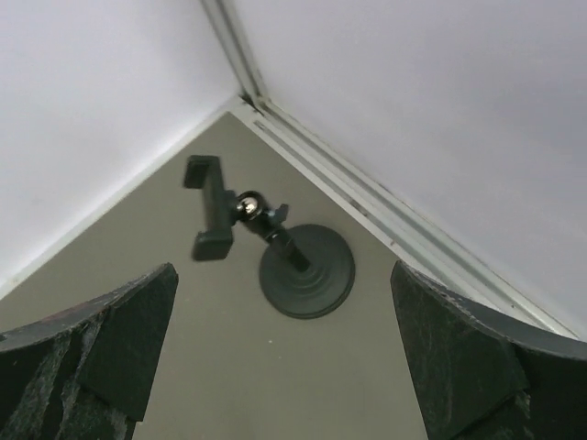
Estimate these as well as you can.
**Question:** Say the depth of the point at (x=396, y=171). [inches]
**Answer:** approximately 16.8 inches

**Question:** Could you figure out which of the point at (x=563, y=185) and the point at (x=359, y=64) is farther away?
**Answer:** the point at (x=359, y=64)

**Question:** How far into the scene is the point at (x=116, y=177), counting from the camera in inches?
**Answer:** approximately 21.7 inches

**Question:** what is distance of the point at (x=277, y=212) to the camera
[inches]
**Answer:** approximately 10.9 inches

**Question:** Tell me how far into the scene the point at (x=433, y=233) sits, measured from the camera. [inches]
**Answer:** approximately 16.4 inches

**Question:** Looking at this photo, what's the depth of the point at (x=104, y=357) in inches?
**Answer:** approximately 3.5 inches

